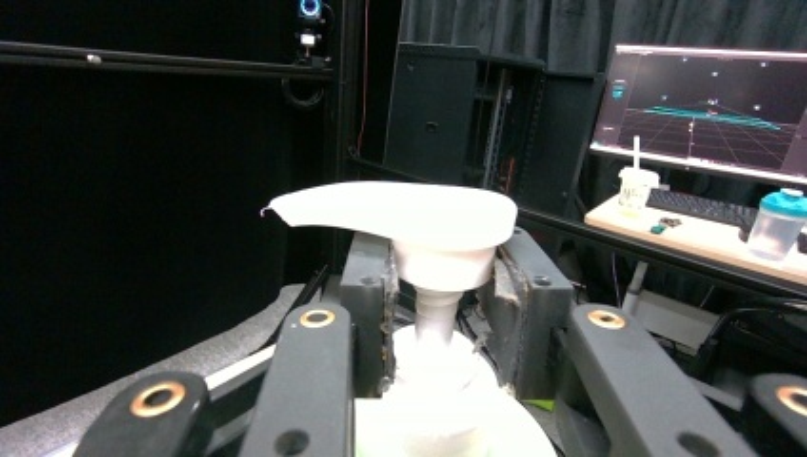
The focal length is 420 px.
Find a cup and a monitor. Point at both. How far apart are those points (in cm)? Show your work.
Cup: at (640, 179), depth ≈ 112.1 cm
Monitor: at (710, 103), depth ≈ 122.4 cm
Offset across the image ≈ 36.3 cm
Depth offset = 122.4 - 112.1 = 10.3 cm
Distance = sqrt(offset across the image^2 + depth offset^2) = sqrt(36.3^2 + 10.3^2) = 37.7 cm
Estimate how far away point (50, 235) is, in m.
0.996
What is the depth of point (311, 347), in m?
0.064
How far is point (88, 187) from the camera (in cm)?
102.4
